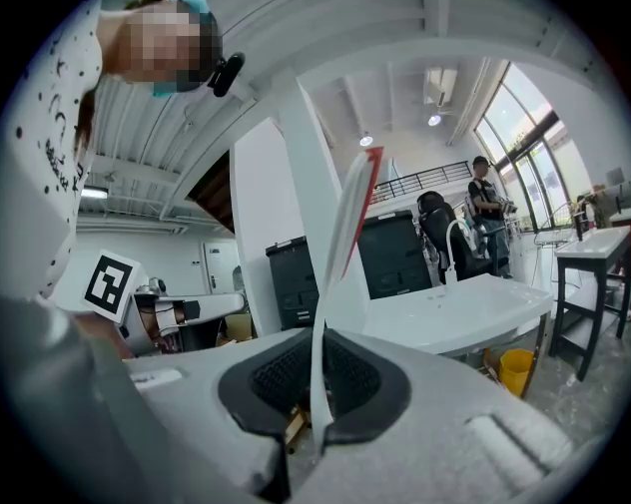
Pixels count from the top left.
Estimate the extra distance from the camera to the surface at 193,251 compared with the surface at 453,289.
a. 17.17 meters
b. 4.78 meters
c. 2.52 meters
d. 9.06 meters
c
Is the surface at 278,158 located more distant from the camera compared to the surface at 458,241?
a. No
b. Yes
b
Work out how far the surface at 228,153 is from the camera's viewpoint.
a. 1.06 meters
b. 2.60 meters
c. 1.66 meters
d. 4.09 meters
c
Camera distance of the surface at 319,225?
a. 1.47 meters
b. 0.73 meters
b
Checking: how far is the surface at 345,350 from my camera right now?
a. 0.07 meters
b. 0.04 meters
a
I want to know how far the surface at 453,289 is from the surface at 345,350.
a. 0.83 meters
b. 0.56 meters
a
